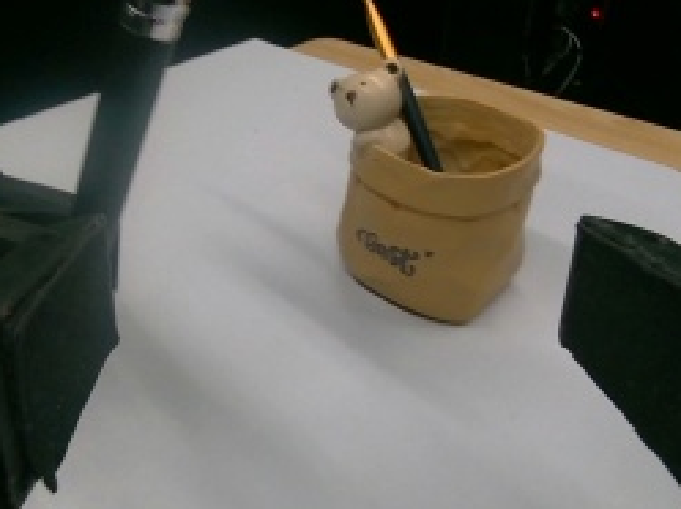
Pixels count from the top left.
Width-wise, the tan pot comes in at 73 mm.
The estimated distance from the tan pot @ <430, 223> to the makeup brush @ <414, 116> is 55 mm.
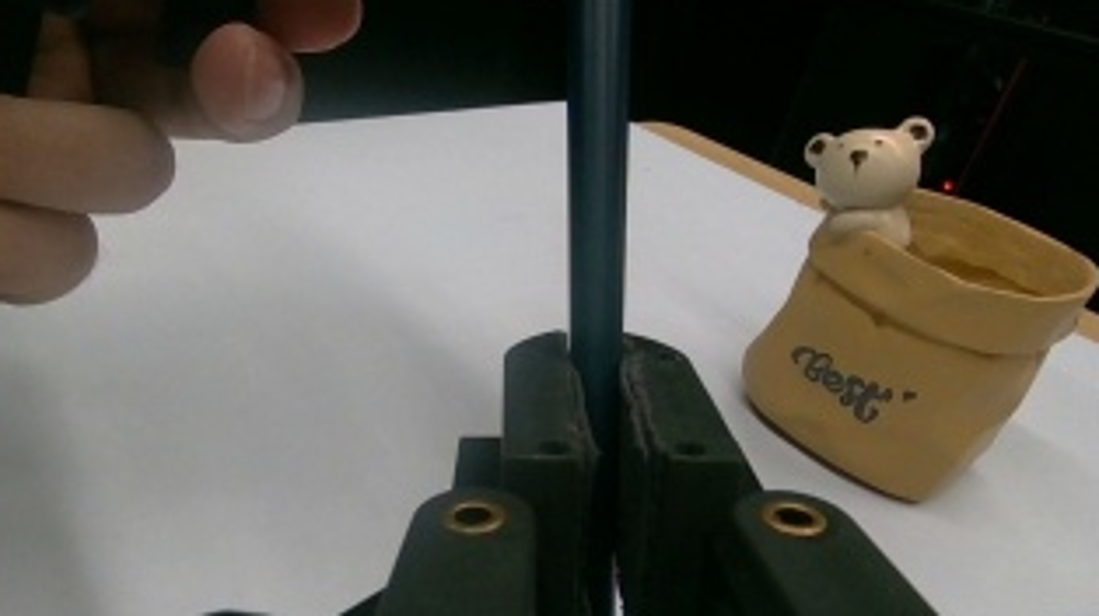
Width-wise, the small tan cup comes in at 74 mm.
